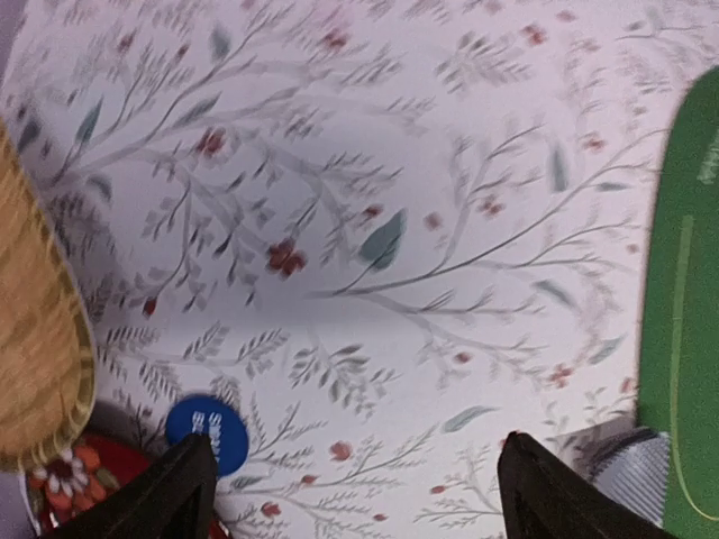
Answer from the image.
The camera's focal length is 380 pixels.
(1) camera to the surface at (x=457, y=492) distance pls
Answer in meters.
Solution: about 0.18 m
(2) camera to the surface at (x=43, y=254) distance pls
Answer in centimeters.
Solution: about 16 cm
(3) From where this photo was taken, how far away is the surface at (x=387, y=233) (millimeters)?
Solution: about 189 mm
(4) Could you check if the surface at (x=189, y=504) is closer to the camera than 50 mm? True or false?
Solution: false
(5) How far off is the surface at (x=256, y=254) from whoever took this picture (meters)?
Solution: about 0.19 m
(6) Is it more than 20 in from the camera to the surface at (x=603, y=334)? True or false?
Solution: false
